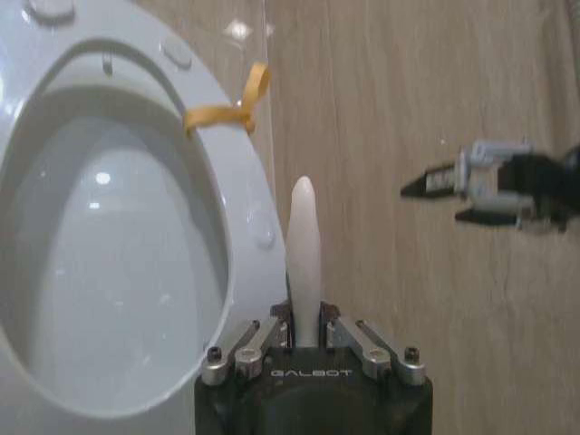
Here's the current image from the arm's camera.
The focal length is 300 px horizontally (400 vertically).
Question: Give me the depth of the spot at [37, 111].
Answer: 290 mm

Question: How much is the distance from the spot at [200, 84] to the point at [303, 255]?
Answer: 295 mm

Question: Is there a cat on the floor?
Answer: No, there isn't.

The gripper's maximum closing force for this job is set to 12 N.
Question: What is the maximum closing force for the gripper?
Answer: The maximum closing force is 12 N.

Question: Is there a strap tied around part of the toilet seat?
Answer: Yes, a yellow-orange strap is tied around the seat.

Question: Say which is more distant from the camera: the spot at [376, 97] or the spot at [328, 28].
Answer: the spot at [328, 28]

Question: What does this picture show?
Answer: A robot gripper holds a long white object with a rounded tip beside a white toilet seat, with a second gripper off to the right above a brown floor.

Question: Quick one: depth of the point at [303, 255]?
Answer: 176 mm

